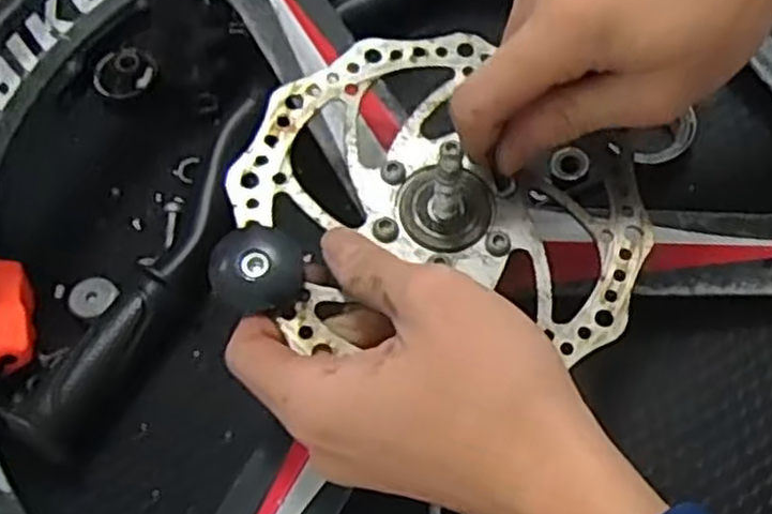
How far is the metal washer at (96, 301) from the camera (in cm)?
36.2
